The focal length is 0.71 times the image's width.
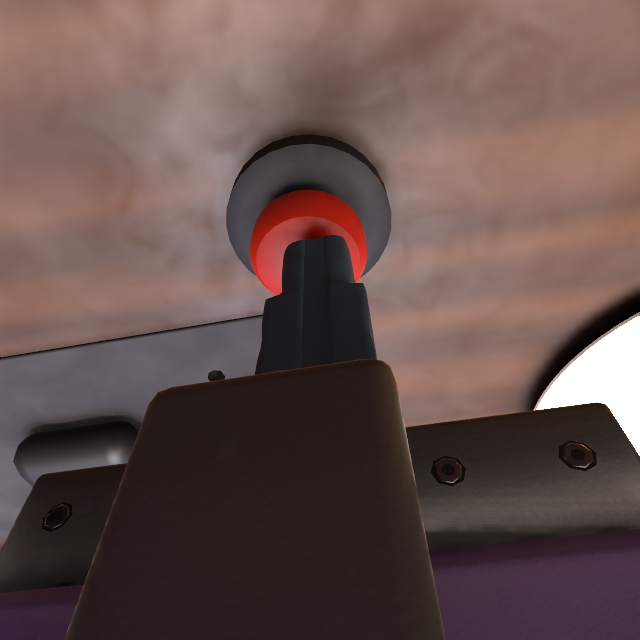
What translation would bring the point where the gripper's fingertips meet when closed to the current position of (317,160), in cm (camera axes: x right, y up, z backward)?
(-0.2, 4.3, -1.4)

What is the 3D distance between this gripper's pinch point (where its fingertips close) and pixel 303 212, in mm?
22

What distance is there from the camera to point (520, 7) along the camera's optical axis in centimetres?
15.6

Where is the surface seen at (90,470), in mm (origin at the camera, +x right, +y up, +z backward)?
(-39, -26, -79)

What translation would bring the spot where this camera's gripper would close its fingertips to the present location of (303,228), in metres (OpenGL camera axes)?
(-0.006, 0.016, -0.002)

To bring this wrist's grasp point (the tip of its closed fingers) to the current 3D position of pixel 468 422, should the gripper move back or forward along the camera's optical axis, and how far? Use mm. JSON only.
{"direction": "back", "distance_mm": 85}

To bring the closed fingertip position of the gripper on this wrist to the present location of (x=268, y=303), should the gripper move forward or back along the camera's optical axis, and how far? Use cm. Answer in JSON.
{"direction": "back", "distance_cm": 3.3}

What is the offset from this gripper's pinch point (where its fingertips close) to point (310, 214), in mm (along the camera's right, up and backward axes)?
(-4, 20, -1)

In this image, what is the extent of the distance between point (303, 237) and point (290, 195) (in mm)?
18

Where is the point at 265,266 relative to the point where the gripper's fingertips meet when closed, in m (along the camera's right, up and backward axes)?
(-0.021, 0.004, -0.011)

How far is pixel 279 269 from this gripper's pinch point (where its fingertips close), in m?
0.019

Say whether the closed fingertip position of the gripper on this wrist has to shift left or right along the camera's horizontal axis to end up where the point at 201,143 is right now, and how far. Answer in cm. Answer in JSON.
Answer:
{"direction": "left", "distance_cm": 4.8}

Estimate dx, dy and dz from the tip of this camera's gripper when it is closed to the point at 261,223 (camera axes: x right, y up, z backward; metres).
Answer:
(-0.021, 0.018, -0.007)

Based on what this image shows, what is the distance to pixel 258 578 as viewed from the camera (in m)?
0.039

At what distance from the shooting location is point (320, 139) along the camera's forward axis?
0.175 meters

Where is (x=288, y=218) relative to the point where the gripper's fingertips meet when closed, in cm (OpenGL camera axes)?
(-1.1, 1.9, -0.1)

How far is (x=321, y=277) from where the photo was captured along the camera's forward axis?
13.0 centimetres

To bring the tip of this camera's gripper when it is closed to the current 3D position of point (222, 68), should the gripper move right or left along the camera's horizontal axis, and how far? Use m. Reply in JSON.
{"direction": "left", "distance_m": 0.036}

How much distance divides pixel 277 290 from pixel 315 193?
0.126 ft

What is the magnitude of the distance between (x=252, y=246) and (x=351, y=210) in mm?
38
